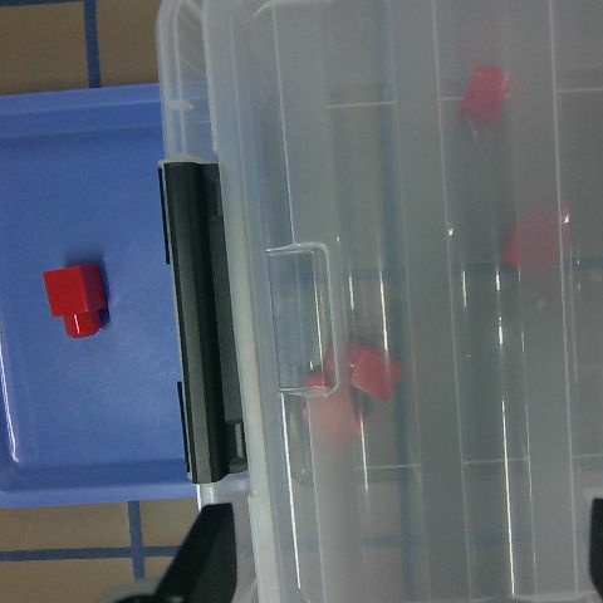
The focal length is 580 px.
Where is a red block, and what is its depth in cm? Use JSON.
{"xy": [74, 288], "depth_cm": 45.8}
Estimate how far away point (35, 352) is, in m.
0.481
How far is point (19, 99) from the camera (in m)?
0.435
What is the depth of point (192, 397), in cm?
23.8
